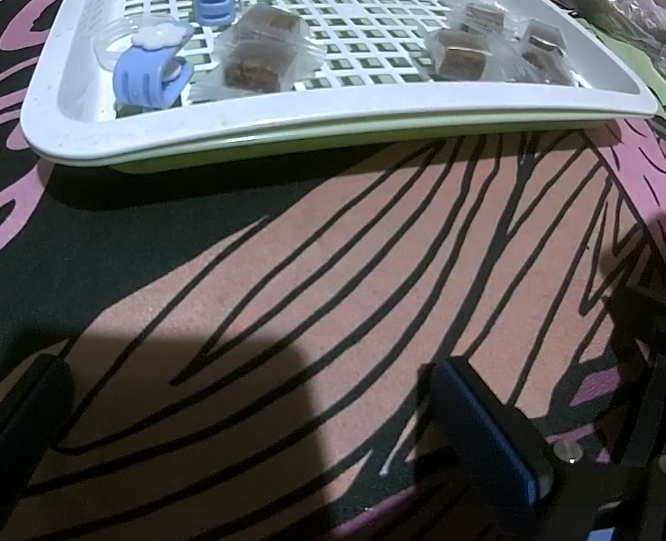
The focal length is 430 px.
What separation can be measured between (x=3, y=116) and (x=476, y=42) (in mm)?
233

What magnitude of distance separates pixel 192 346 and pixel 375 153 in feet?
0.340

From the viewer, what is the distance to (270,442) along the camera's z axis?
10.6 centimetres

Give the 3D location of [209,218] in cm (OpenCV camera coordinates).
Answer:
(-4.1, -1.7, 14.1)

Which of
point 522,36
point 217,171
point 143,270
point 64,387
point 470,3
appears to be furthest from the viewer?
point 470,3

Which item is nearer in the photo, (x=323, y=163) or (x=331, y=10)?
(x=323, y=163)

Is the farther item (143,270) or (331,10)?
(331,10)

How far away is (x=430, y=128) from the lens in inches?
6.23

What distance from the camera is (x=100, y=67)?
0.521 feet

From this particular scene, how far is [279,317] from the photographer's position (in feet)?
0.413

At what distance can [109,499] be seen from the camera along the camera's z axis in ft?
0.292

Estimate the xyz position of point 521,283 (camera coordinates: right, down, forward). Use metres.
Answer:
(0.069, 0.006, 0.146)

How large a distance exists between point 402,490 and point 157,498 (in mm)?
63

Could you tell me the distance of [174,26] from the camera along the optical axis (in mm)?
145

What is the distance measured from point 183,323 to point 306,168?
7.4cm

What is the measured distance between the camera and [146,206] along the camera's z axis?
0.456 feet

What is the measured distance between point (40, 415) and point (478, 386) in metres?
0.105

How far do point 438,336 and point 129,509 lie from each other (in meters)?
0.100

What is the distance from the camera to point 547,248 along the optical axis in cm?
15.8

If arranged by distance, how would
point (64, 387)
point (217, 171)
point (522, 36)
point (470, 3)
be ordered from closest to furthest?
1. point (64, 387)
2. point (217, 171)
3. point (522, 36)
4. point (470, 3)

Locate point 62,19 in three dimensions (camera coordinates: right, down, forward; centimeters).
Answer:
(-12.0, -11.6, 14.5)

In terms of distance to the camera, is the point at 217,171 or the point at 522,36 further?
the point at 522,36

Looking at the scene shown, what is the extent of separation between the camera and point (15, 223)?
12.5 cm
